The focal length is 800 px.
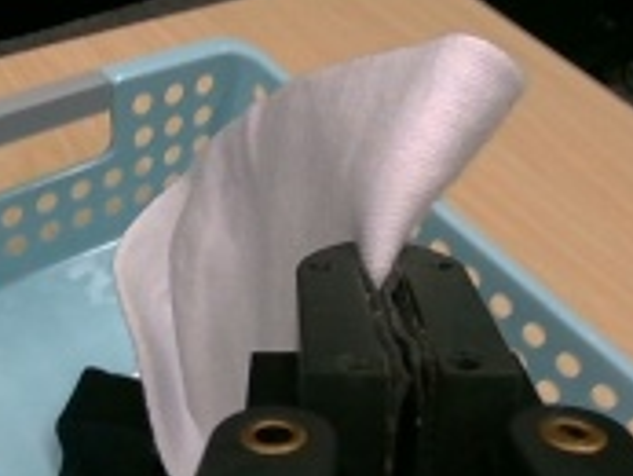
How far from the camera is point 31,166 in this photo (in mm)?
383

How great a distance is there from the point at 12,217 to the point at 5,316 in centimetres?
4.1

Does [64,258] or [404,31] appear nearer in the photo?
[64,258]

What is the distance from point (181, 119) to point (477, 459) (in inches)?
11.05

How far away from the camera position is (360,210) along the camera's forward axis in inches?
4.63

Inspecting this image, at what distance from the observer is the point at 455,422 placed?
0.075 metres

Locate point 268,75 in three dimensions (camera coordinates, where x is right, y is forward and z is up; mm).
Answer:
(-20, 332, 68)

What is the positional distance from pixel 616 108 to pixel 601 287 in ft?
0.565

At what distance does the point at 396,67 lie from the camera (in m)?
0.117

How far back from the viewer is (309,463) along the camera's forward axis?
0.219ft

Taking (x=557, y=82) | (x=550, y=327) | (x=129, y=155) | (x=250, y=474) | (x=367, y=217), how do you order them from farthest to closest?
(x=557, y=82) → (x=129, y=155) → (x=550, y=327) → (x=367, y=217) → (x=250, y=474)

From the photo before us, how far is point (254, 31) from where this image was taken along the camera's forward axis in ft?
1.648

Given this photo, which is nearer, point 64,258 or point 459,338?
point 459,338

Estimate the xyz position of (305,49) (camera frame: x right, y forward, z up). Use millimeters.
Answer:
(-7, 500, 118)

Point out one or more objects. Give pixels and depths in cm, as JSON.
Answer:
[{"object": "white sock", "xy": [298, 214], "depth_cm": 14.4}, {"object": "black sock", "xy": [111, 463], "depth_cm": 26.9}]

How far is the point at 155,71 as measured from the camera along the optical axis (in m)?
0.314

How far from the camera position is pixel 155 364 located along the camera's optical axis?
0.193 m

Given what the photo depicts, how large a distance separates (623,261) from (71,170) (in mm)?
278
